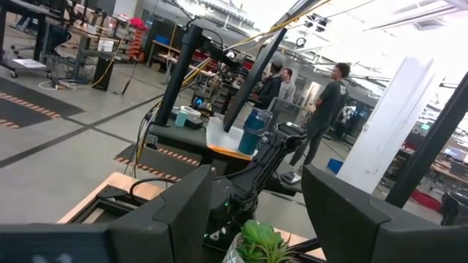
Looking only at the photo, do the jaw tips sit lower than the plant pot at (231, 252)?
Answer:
No.
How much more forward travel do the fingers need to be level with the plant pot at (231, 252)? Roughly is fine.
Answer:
Approx. 28 centimetres.
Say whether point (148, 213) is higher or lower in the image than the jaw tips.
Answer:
Lower.
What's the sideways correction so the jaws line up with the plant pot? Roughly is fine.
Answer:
Left: 2 centimetres.
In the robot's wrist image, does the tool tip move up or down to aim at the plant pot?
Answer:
Down.
